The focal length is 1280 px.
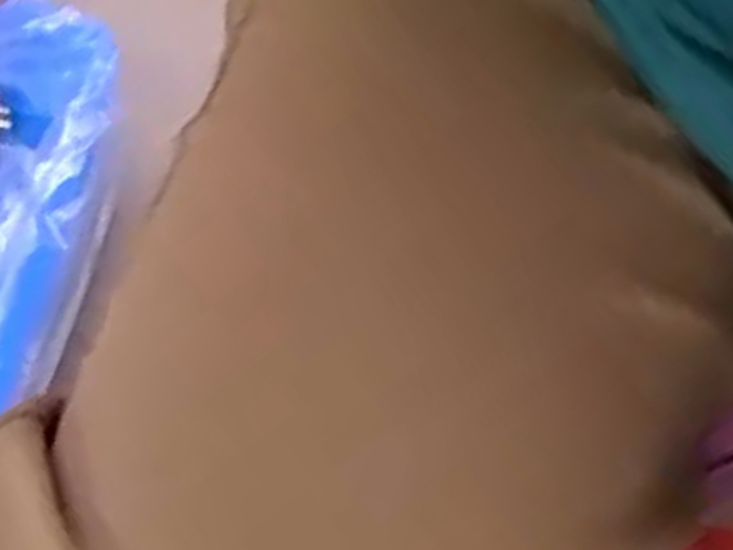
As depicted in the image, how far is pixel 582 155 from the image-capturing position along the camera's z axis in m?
0.33

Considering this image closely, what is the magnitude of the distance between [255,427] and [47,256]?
387 mm

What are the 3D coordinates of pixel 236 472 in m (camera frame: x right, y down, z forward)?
(-0.028, 0.043, 0.280)

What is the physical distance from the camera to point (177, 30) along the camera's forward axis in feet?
2.67

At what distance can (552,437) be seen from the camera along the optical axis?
29.4 cm

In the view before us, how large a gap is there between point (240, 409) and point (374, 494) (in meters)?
0.04

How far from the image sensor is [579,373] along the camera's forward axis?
30.8cm

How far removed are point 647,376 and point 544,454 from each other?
0.167ft

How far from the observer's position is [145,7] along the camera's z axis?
2.625 ft

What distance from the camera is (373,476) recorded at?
0.913 feet

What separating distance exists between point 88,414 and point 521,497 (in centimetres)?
9.6

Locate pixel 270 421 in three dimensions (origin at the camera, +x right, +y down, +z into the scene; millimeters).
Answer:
(-21, 32, 285)

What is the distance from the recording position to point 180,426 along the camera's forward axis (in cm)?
28.5

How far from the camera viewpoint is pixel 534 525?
279 mm

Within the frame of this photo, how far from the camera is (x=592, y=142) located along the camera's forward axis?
339mm

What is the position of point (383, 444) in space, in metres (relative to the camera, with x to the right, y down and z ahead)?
(0.003, 0.037, 0.282)
